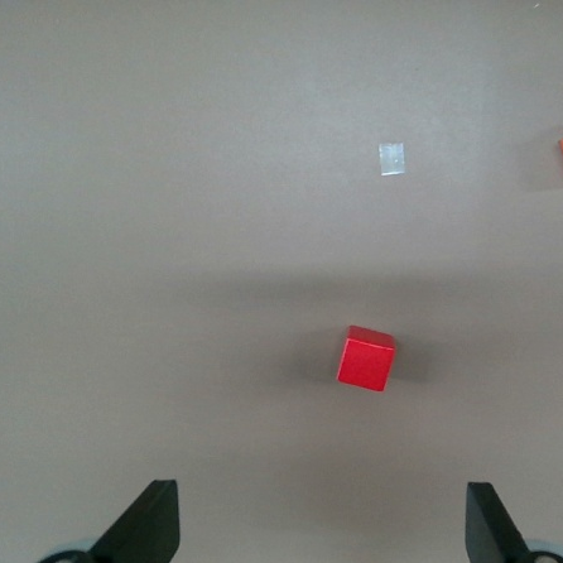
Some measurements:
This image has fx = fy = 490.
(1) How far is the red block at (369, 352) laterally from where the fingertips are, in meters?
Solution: Looks like 0.024 meters to the right.
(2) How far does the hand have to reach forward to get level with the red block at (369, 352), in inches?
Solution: Still 12.9 inches.
